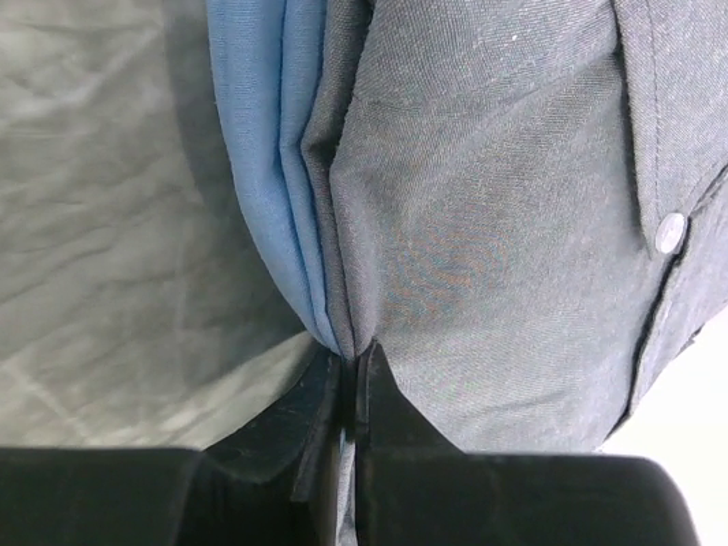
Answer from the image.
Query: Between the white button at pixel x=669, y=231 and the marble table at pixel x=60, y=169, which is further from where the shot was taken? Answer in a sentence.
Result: I'd go with the white button.
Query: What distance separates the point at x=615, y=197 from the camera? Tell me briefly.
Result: About 200 mm.
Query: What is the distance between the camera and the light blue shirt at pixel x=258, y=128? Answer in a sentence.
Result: I'd say 106 mm.
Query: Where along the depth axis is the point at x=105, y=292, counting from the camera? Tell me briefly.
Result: About 114 mm.
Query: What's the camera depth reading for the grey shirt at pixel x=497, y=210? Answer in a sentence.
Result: That's 160 mm.
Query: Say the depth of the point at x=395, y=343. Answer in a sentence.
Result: The depth is 159 mm.
